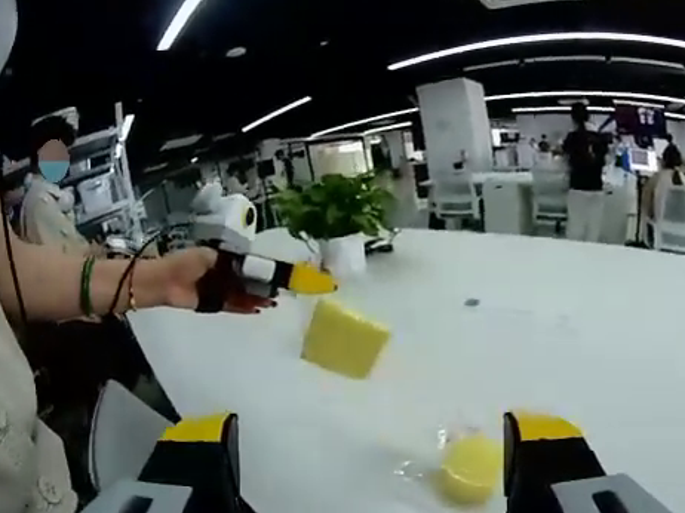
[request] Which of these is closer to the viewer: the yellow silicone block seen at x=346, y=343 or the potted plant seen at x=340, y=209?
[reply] The yellow silicone block.
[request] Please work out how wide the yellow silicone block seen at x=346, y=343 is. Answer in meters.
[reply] About 0.076m.
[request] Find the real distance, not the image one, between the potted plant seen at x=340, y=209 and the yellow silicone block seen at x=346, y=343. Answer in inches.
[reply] About 25.2in.
